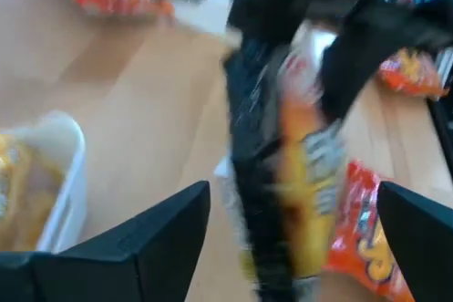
[request] sideways + vertical offset from gripper axis to the packet at column 360, row 257
Answer in a sentence.
[reply] In the wrist camera view, aligning the jaws with the packet at column 360, row 257 takes a move of 6.2 cm right and 10.5 cm down.
[request] So how far away from us is the packet at column 360, row 257 in this picture? Answer in a sentence.
[reply] In camera coordinates, the packet at column 360, row 257 has a depth of 22.4 cm.
